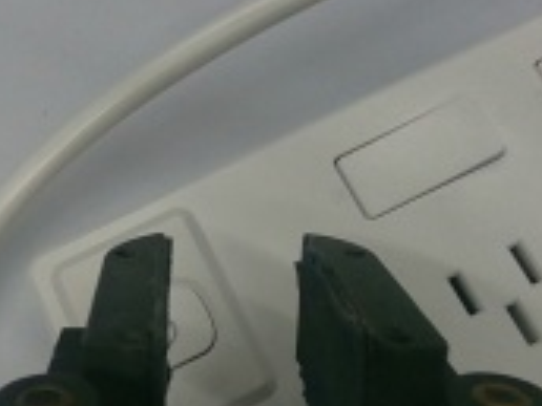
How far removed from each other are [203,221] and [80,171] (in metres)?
0.044

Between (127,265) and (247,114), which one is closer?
(127,265)

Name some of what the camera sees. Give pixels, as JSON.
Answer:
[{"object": "square rocker switch", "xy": [178, 338]}]

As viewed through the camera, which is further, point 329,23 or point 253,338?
point 329,23

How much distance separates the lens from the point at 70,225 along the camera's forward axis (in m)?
0.154

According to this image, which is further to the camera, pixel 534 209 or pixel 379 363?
pixel 534 209

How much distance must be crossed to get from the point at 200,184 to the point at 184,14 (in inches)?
2.37

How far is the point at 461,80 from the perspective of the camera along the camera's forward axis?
0.461ft

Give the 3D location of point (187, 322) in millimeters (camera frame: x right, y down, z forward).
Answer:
(-15, 22, 122)

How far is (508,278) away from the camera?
129 mm

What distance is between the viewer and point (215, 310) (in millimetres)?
123

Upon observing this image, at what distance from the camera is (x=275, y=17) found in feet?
0.472

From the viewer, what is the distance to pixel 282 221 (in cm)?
13.0

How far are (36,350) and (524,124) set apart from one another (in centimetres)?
10.9

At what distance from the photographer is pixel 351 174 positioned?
0.133 metres

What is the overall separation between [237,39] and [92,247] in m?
0.052

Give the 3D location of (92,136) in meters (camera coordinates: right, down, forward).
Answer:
(-0.038, -0.014, 0.143)

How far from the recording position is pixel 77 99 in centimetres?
16.4
